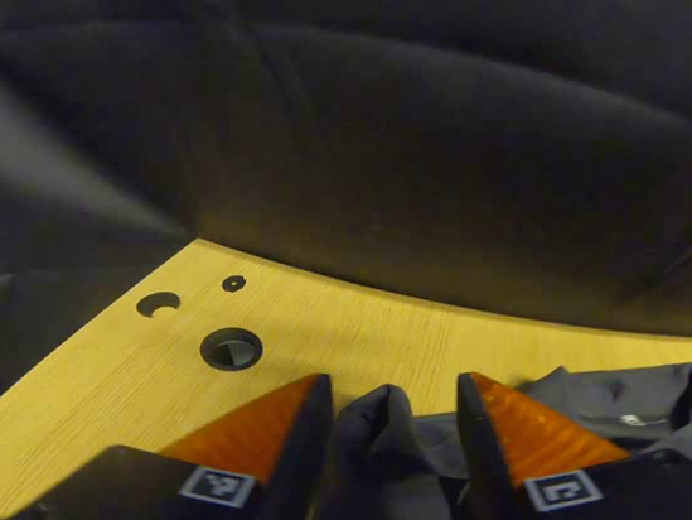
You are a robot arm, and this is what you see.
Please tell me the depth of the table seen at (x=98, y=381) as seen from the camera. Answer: Maybe 0.277 meters.
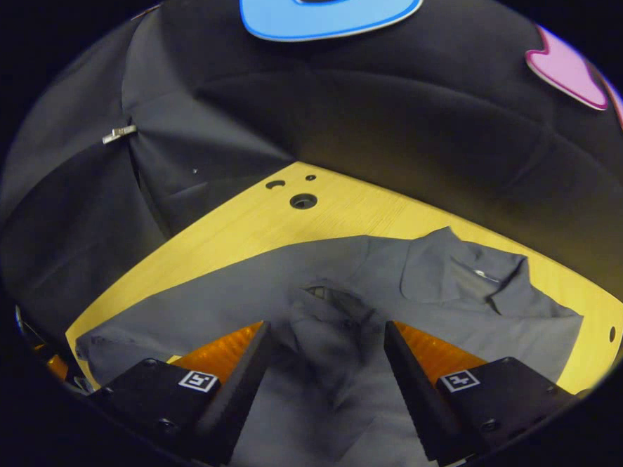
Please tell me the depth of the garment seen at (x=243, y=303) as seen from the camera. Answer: Maybe 0.268 meters.
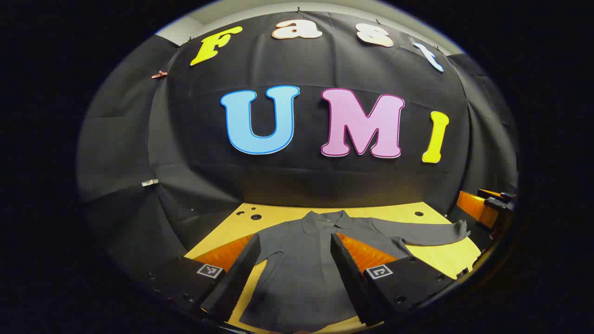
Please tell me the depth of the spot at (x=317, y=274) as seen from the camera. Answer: Maybe 0.297 meters.
